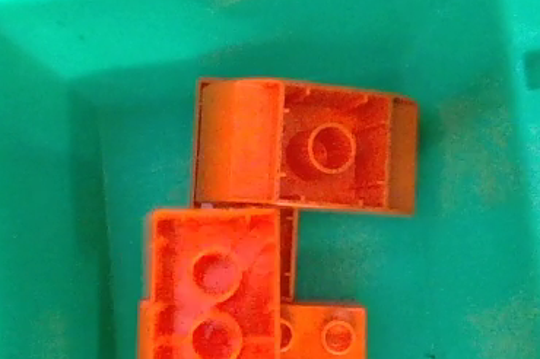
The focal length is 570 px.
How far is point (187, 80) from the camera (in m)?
0.165
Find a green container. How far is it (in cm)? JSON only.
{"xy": [67, 54], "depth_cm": 14.0}
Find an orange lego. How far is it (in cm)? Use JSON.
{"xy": [279, 142], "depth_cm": 14.1}
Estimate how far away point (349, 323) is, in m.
0.153
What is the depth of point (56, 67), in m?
0.147
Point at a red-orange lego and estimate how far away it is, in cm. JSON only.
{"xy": [210, 317], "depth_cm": 13.6}
